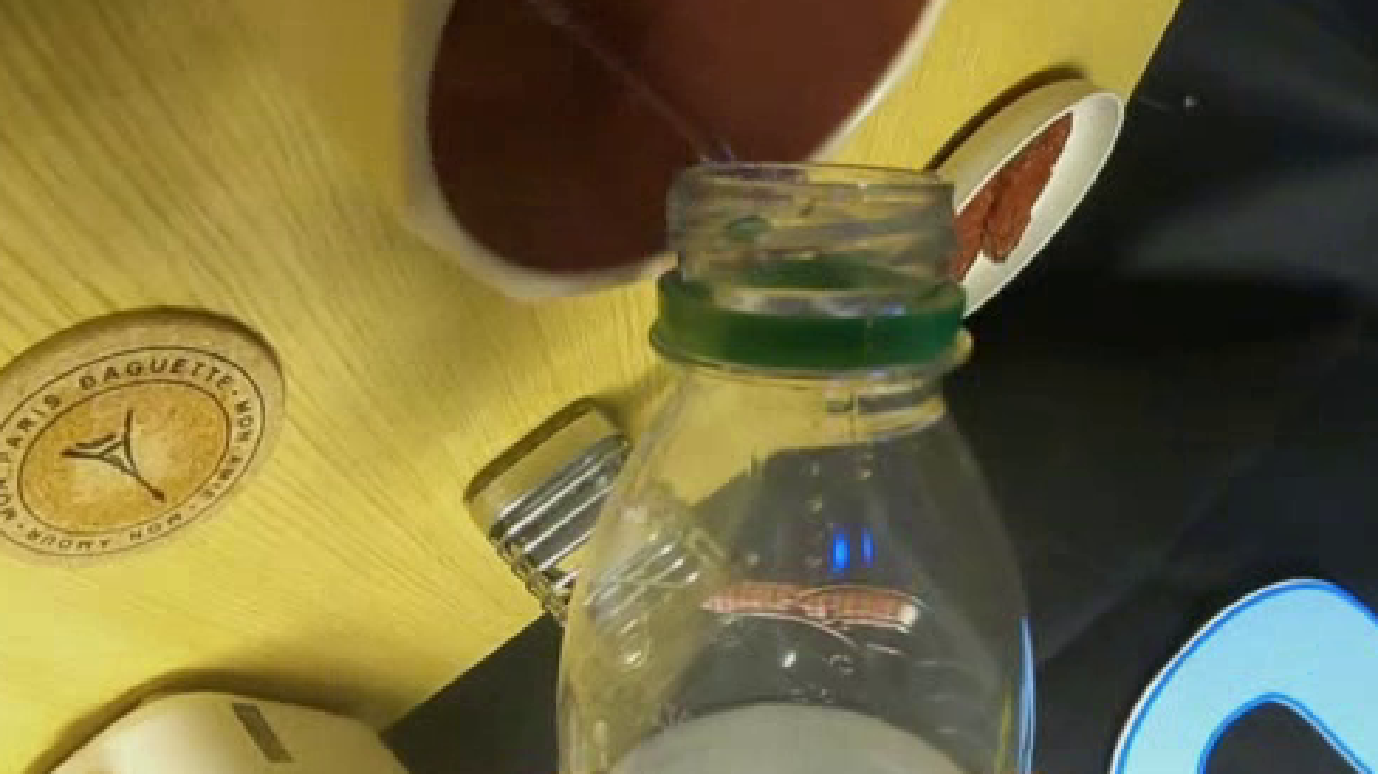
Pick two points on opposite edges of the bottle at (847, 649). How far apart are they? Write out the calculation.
Actual size ≈ 5.4 cm
Edges: (563, 649), (1029, 649)
Size in the image = 1029 - 563 = 466 px
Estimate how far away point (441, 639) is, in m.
0.449
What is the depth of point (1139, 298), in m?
0.751
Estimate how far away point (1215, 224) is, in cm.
79.3
